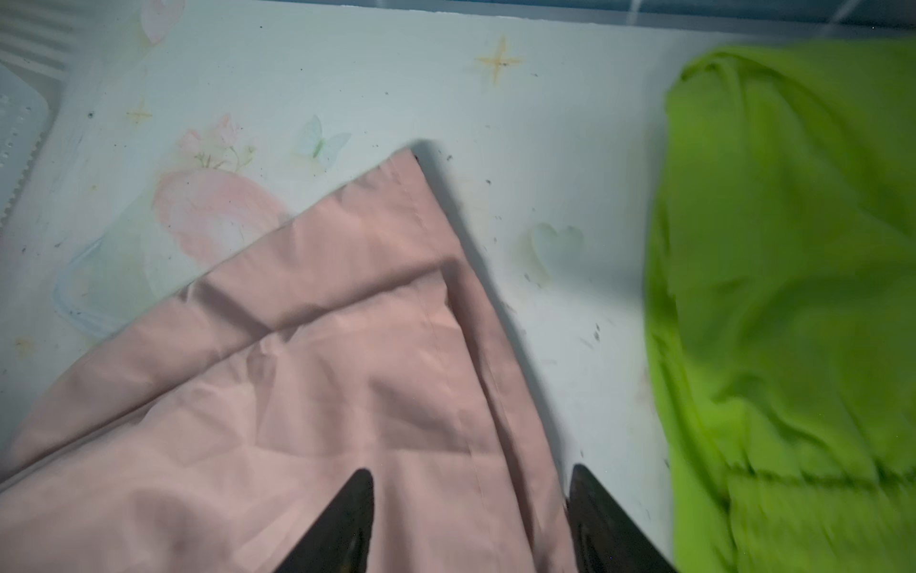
Does the lime-green shorts located at (793, 297) appear on the right-hand side relative to the gripper?
[a] No
[b] Yes
Answer:
[b] Yes
From the fingertips, how far forward (along the gripper axis) is the lime-green shorts located at (793, 297)?
[a] 7.1 cm
[b] 4.2 cm
[c] 2.5 cm
Answer:
[a] 7.1 cm
In this wrist-cam shot, should you move up or down to point straight at the lime-green shorts located at (793, 297)?
[a] down
[b] up
Answer:
[b] up
